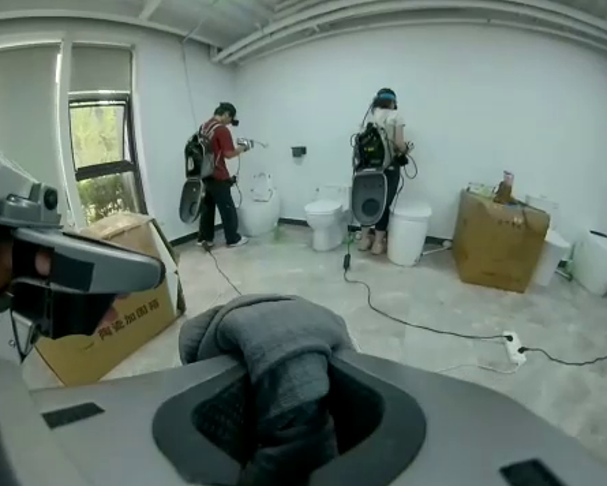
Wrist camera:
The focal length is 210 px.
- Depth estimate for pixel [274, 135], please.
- ~8.7 feet
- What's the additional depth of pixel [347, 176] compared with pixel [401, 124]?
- ~2.9 feet
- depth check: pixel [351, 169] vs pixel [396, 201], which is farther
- pixel [351, 169]
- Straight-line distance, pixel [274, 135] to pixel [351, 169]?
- ~3.9 feet
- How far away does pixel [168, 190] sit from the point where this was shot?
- ~7.2 feet
